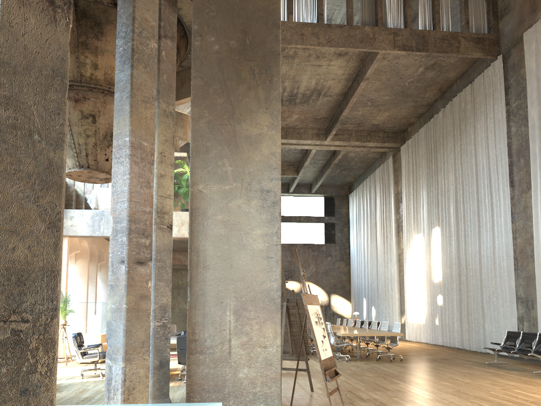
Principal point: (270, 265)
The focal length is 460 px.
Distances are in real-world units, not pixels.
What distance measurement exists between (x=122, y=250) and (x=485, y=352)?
12612 millimetres

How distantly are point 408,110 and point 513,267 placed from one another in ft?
28.5

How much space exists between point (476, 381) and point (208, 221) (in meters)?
6.31

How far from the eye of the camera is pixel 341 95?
17398 millimetres

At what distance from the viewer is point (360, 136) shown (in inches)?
817

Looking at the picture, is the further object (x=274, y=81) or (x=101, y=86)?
(x=101, y=86)

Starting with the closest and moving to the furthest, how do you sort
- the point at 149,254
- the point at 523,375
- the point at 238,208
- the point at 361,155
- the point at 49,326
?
the point at 49,326, the point at 149,254, the point at 238,208, the point at 523,375, the point at 361,155

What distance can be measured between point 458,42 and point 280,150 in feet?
35.8

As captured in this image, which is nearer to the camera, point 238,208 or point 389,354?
point 238,208

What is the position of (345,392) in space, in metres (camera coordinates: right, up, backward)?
(1.22, -2.07, -7.59)

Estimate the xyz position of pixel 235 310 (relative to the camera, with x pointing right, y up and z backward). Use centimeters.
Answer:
(-41, -52, -541)

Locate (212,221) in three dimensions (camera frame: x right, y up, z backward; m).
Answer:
(-0.69, 0.53, -5.49)

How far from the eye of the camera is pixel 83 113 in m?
7.51

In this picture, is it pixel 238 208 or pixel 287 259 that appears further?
pixel 287 259

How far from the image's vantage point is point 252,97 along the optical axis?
5684mm

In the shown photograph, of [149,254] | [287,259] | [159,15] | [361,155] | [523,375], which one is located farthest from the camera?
[287,259]

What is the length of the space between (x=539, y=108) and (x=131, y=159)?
11.2 m

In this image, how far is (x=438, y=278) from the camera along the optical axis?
1703 centimetres

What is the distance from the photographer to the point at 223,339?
17.6ft

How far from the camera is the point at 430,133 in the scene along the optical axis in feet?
58.8

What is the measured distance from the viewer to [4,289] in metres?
1.81

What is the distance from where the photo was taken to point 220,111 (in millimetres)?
5625

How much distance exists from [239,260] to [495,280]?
34.9ft
